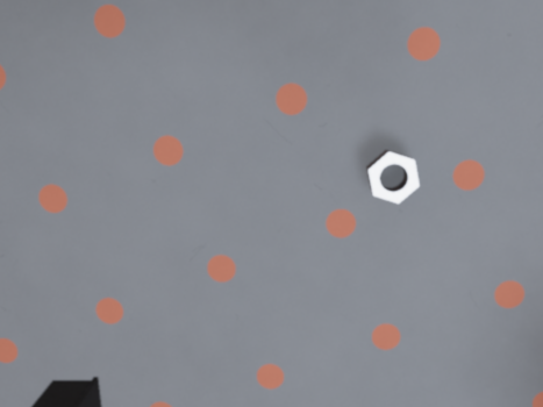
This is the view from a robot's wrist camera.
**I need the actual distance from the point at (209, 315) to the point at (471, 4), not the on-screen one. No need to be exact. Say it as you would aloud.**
eighteen centimetres

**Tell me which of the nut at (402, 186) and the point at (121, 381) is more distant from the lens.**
the point at (121, 381)

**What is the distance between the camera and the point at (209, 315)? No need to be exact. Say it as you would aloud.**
twenty-four centimetres

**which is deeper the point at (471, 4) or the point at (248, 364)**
the point at (248, 364)

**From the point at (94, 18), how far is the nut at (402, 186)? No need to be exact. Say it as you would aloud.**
fifteen centimetres

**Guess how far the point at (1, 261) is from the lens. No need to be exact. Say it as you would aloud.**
twenty-four centimetres

